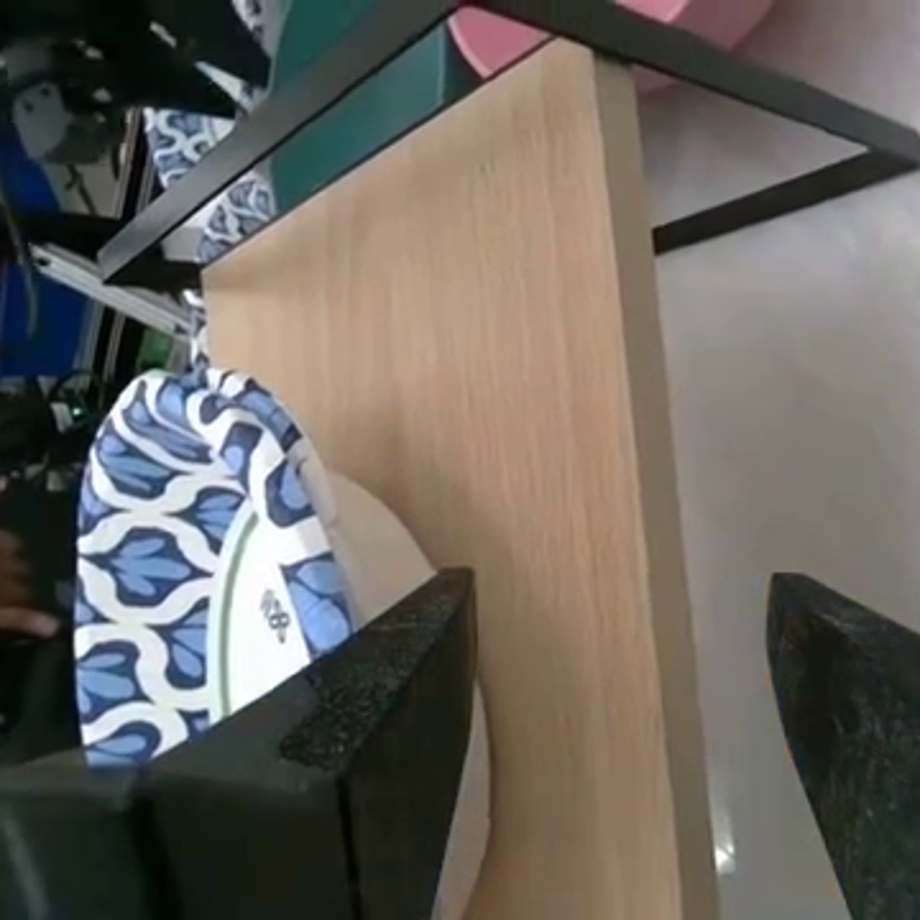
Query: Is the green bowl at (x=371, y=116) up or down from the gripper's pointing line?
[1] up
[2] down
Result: 1
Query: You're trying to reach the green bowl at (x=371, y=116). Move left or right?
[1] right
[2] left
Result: 2
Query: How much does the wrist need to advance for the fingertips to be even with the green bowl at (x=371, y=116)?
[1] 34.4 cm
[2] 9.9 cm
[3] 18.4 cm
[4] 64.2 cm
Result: 1
